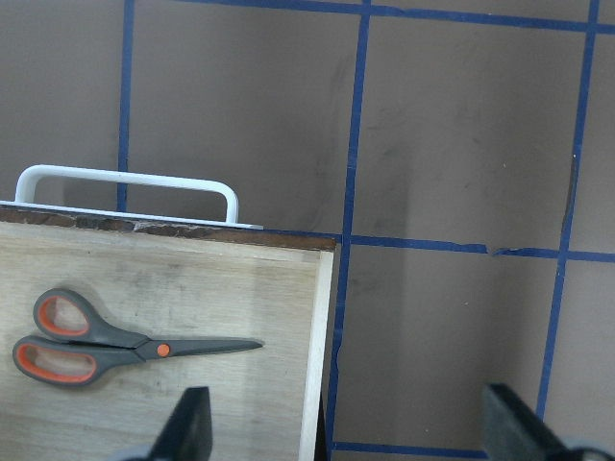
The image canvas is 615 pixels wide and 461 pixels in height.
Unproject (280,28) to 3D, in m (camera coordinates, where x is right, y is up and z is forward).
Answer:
(-0.034, 0.207, 0.460)

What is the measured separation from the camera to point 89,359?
1.211ft

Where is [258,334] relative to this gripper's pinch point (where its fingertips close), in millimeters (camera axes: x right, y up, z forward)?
(-57, -31, 216)

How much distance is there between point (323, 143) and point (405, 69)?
0.376 feet

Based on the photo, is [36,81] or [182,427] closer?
[182,427]

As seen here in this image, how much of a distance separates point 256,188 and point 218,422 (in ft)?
0.760

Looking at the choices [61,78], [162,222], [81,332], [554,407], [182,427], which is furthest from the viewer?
[554,407]

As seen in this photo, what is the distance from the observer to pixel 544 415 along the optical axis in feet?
1.664

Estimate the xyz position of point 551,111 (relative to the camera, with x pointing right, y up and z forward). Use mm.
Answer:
(253, 123, 470)

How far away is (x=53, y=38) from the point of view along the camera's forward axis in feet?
1.511

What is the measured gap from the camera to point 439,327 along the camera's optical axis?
49.6 cm

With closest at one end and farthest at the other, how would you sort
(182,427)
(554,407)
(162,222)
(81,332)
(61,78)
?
(182,427)
(162,222)
(81,332)
(61,78)
(554,407)

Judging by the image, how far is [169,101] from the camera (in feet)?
1.536

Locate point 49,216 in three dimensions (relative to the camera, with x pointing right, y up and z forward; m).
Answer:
(-0.182, 0.008, 0.305)

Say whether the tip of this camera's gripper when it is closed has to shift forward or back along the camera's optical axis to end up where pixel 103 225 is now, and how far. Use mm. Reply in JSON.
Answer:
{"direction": "forward", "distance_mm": 161}

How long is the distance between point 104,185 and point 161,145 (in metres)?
0.077

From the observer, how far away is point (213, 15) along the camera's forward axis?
1.506ft

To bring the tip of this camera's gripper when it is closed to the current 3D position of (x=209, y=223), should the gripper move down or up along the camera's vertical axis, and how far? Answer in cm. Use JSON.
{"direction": "up", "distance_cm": 6.3}

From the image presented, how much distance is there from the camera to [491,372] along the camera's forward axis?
19.74 inches

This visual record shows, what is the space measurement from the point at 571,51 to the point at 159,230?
44.9cm

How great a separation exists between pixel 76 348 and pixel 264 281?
0.162 m

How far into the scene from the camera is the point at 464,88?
1.534ft

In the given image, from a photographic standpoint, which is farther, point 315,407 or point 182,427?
point 315,407

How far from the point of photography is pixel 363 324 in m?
0.495

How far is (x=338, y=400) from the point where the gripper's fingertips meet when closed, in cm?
37.1

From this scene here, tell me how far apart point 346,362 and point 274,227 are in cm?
17.3

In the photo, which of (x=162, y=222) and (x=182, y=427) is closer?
(x=182, y=427)
